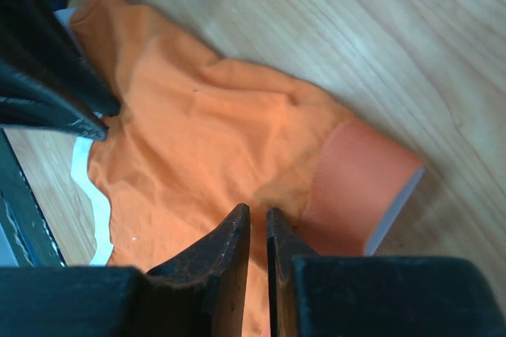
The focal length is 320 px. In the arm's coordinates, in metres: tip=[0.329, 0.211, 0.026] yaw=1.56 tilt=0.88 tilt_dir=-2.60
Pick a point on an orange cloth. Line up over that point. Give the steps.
Orange cloth: pixel (224, 127)
Where the gripper would land: (271, 206)
Gap right in the image ≈ -0.019 m
Gap up in the image ≈ 0.040 m
Image right, in the arm's axes = (cos(yaw), sin(yaw)) = (cos(1.56), sin(1.56)) = (0.011, 1.000)
Image up, in the arm's axes = (-sin(yaw), cos(yaw)) = (-1.000, 0.011)
Move = gap right × image right + gap up × image up = -0.019 × (0.011, 1.000) + 0.040 × (-1.000, 0.011) = (-0.040, -0.019) m
New position = tip + move = (0.329, 0.211) + (-0.040, -0.019) = (0.289, 0.192) m
Distance to move = √((-0.040)² + (-0.019)²) = 0.044 m
Already lined up (within 0.02 m)? 0.044 ≥ 0.02, so no
